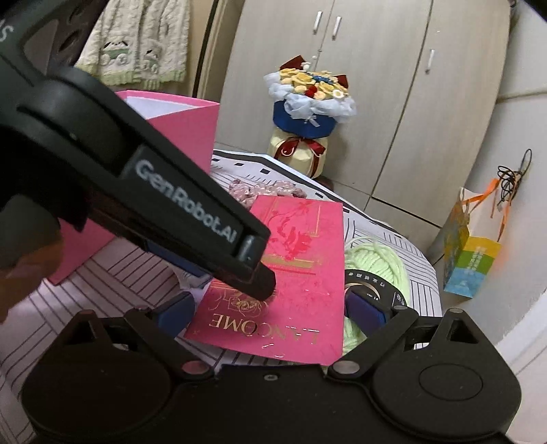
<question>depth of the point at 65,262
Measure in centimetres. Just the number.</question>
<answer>16.4</answer>
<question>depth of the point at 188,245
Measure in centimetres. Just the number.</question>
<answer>6.1</answer>
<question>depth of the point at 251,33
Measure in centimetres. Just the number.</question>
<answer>75.6</answer>
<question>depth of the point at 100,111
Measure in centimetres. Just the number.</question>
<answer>3.9</answer>
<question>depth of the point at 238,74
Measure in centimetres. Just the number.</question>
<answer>85.9</answer>
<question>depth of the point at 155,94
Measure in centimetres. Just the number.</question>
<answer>33.4</answer>
